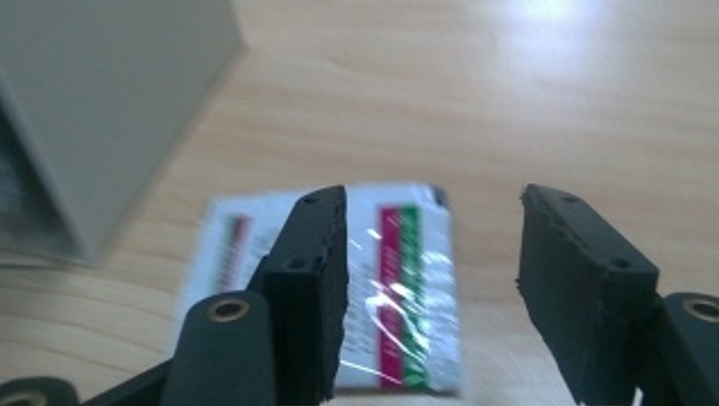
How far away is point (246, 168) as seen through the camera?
0.626 ft

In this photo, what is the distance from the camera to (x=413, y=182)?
179mm

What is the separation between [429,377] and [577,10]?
196 millimetres

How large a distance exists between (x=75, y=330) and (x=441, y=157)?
0.439 feet

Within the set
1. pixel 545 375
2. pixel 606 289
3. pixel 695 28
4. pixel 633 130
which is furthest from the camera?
pixel 695 28

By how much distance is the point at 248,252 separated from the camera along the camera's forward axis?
165 millimetres

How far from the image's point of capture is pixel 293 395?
0.249ft

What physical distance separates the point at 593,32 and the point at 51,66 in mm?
215

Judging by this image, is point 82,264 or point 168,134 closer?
point 82,264

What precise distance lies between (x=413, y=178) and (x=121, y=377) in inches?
4.40

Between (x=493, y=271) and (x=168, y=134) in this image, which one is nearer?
(x=493, y=271)

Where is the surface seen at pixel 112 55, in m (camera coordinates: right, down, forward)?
(-0.077, -0.046, 0.160)

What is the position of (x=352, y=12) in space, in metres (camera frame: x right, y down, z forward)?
(-0.003, -0.097, 0.250)

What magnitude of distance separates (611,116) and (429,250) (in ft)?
0.322

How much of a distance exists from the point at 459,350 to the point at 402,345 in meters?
0.017

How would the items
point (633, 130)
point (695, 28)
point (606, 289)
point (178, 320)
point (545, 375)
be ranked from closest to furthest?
1. point (606, 289)
2. point (545, 375)
3. point (178, 320)
4. point (633, 130)
5. point (695, 28)

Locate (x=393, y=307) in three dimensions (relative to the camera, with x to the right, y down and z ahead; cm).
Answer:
(1.0, 3.1, 14.6)

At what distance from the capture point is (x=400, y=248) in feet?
0.519

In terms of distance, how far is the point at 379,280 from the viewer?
15.2 cm

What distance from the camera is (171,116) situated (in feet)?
0.632

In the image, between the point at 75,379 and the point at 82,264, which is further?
the point at 82,264

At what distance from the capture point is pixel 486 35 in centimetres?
22.8

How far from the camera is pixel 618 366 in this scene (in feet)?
0.233
